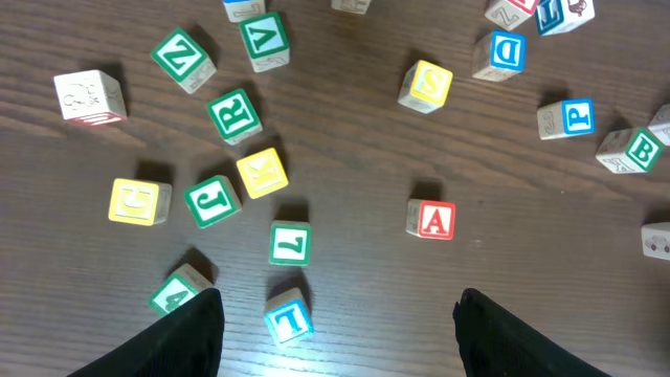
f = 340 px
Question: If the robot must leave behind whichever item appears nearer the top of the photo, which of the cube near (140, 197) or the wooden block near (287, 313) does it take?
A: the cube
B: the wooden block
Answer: B

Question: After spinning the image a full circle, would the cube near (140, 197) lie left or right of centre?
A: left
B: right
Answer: A

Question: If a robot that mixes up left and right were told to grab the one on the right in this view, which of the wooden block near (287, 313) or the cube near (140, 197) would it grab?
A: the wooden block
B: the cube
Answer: B

